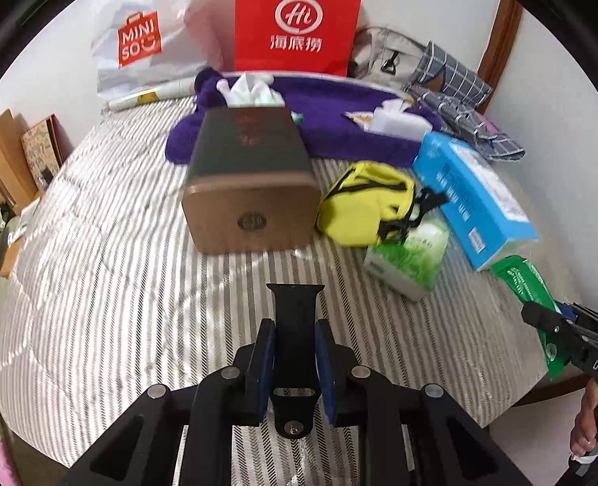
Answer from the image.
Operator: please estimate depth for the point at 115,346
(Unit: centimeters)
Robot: The camera is 11.7 centimeters from the point at 115,346.
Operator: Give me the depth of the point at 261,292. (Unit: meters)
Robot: Maybe 0.157 meters.
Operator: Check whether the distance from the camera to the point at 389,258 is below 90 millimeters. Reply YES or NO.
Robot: NO.
